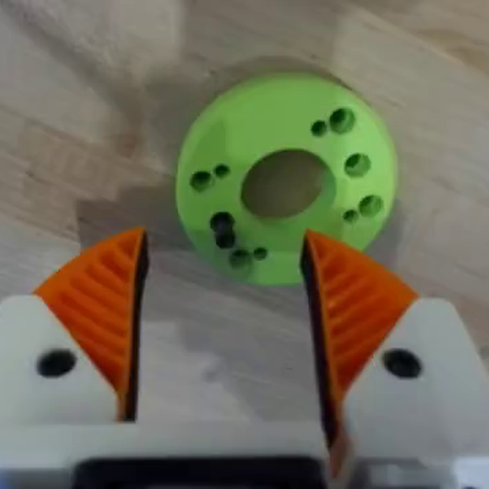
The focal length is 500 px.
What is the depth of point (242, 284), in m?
0.244
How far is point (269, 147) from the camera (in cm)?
19.2
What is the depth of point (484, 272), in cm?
25.1
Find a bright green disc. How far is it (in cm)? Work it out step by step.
Location: (281, 113)
Edge pixels: (185, 227), (384, 123)
Apparent size = √((384 − 185)² + (227 − 123)²) = 225 px
Physical size ≈ 8.8 cm
Distance from the camera = focal length × physical size ÷ apparent size = 500 × 8.8 ÷ 225 = 19.6 cm
